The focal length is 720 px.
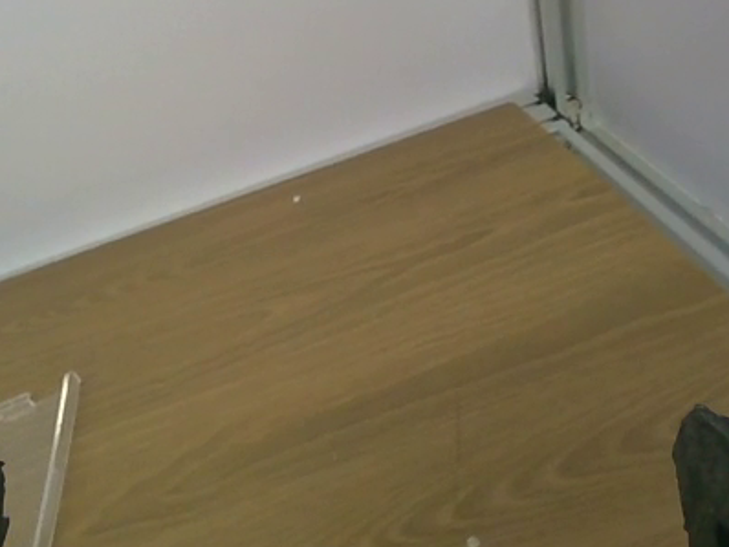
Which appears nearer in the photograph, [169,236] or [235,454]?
[235,454]

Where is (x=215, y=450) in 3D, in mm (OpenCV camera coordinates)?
(-72, 85, 349)

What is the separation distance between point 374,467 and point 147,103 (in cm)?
31.3

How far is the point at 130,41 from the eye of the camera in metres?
0.467

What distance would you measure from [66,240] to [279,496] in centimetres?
31.4

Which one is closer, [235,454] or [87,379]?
[235,454]

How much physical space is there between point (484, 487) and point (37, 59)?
1.259 feet

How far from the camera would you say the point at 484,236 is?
1.388 ft

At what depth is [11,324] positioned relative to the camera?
0.467 m

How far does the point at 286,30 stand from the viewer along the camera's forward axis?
1.618 feet

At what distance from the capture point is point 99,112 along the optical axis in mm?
490

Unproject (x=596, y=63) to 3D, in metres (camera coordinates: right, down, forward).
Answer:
(0.172, -0.156, 0.526)

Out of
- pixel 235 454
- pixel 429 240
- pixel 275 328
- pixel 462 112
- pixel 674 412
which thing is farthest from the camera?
pixel 462 112

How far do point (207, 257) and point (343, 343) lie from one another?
0.453 ft

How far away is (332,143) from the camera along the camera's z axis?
555mm

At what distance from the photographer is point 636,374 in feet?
1.072

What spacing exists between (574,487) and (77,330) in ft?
1.006

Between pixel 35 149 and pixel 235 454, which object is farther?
pixel 35 149

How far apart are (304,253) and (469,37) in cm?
22.0

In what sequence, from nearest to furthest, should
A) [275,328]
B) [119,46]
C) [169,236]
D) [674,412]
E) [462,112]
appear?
[674,412], [275,328], [119,46], [169,236], [462,112]

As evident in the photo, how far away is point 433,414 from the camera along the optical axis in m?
0.336

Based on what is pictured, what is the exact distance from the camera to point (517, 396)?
0.333 metres

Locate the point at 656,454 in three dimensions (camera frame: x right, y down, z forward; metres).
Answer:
(0.116, 0.072, 0.296)
